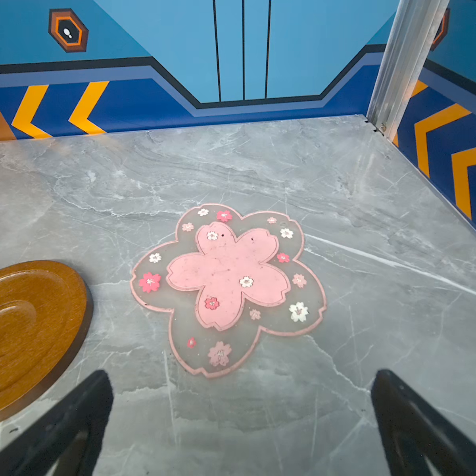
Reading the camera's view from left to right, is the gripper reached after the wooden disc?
yes

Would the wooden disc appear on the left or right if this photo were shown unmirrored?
left

